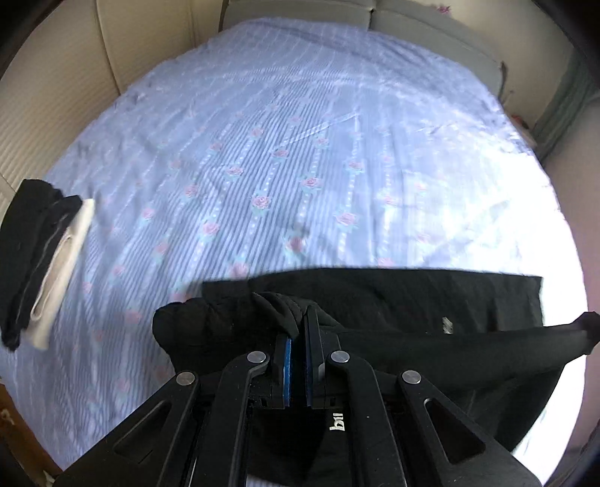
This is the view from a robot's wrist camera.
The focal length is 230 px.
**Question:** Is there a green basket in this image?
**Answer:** No.

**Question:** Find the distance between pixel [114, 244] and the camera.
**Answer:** 8.6 in.

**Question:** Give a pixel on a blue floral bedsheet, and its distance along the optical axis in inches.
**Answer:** [300, 150], 11.0 in

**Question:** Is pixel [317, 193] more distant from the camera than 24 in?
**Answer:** No.

